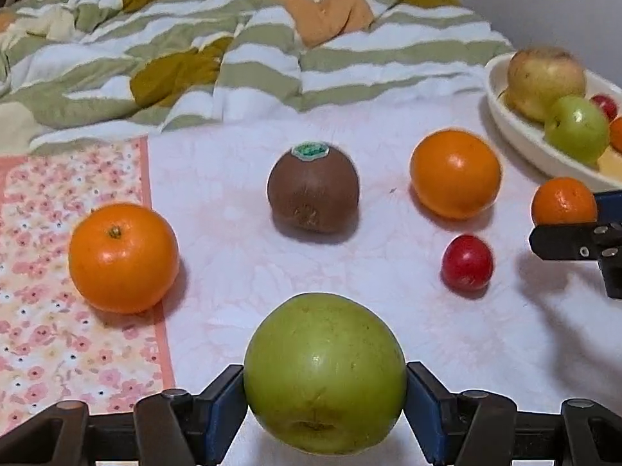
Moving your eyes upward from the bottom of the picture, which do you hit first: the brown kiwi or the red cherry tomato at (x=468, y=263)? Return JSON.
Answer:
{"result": "the red cherry tomato"}
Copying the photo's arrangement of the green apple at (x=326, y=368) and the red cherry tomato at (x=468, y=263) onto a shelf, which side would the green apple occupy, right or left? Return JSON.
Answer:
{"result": "left"}
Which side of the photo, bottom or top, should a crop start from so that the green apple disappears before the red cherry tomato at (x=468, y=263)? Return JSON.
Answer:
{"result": "bottom"}
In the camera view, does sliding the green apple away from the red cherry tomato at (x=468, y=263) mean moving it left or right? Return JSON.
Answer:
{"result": "left"}
